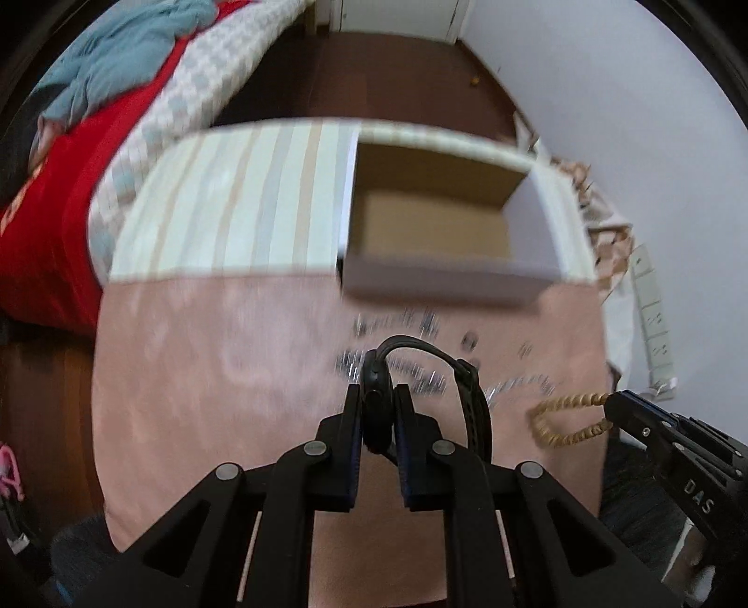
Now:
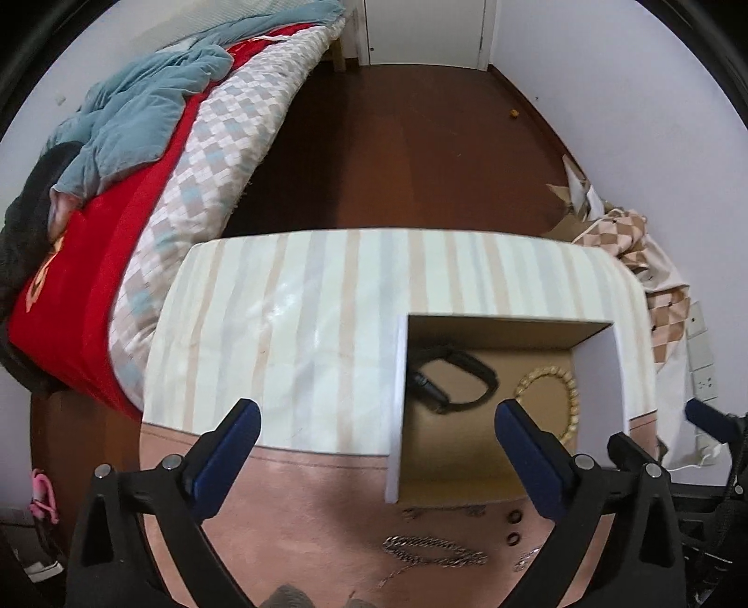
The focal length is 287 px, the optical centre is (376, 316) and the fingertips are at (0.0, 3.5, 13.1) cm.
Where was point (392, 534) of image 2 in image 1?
[345, 349]
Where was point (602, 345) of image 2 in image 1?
[524, 192]
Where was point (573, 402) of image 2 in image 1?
[508, 247]
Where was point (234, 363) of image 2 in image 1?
[206, 210]
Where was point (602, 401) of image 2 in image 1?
[532, 244]
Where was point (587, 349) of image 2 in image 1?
[514, 202]
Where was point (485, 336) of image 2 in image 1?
[426, 186]
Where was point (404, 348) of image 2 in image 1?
[352, 165]
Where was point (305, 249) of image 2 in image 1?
[275, 134]
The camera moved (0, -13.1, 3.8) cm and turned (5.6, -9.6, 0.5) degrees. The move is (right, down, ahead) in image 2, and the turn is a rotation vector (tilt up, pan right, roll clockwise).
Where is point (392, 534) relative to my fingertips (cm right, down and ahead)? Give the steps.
In image 1: (345, 349)
Lens distortion: too large to triangulate
Estimated depth ≈ 18.6 cm
Right of the camera ≈ 1.4 cm
Down from the camera ≈ 17.9 cm
Offset = (right, down, depth) − fingertips = (1.4, 17.9, 18.6) − (0.0, 3.5, 13.1) = (1.4, 14.4, 5.5) cm
If I closed now, would that point be between the fingertips? no
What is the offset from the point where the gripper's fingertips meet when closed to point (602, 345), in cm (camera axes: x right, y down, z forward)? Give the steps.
In image 1: (524, 192)
Lens distortion: too large to triangulate
Estimated depth ≈ 18.4 cm
Right of the camera ≈ 18.9 cm
Down from the camera ≈ 2.4 cm
Offset = (right, down, depth) − fingertips = (18.9, 2.4, 18.4) − (0.0, 3.5, 13.1) = (18.9, -1.1, 5.3) cm
If I closed now, would that point be between the fingertips? no
